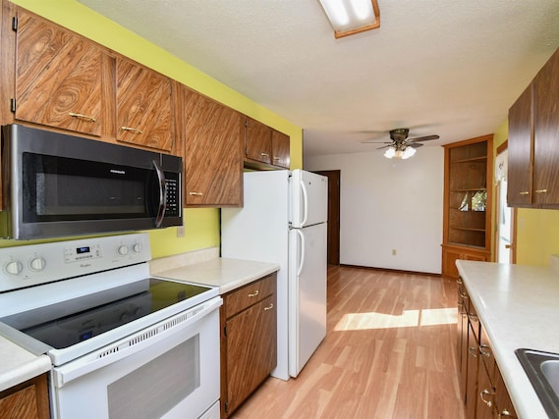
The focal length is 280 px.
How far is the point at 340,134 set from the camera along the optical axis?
3.97 m

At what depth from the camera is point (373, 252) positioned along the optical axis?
5.39m

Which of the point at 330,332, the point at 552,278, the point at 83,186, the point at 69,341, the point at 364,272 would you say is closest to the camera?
the point at 69,341

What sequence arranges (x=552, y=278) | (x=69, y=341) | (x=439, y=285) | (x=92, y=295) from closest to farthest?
1. (x=69, y=341)
2. (x=92, y=295)
3. (x=552, y=278)
4. (x=439, y=285)

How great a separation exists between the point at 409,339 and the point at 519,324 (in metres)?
1.87

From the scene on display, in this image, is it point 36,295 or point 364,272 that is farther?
point 364,272

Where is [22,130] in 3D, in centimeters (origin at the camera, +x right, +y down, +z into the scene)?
(-88, -27, 102)

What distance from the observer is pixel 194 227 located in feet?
7.20

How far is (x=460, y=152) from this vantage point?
15.0 feet

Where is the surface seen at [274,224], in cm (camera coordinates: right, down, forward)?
(-3, 11, 216)

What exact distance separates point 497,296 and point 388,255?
3.98 metres

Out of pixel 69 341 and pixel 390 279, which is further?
pixel 390 279

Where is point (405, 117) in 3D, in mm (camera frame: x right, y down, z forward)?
(1392, -1019, 3078)

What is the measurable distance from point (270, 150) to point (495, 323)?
2.04 meters

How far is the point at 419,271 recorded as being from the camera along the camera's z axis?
4993mm

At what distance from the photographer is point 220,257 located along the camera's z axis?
2384 millimetres

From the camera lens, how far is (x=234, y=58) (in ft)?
6.26

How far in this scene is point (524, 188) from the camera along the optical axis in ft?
4.98

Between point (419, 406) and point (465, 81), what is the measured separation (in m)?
2.40

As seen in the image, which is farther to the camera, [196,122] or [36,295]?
[196,122]

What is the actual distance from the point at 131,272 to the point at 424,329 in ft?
9.34

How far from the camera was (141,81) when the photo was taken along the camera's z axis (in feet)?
4.90

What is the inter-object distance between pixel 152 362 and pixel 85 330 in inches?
12.6
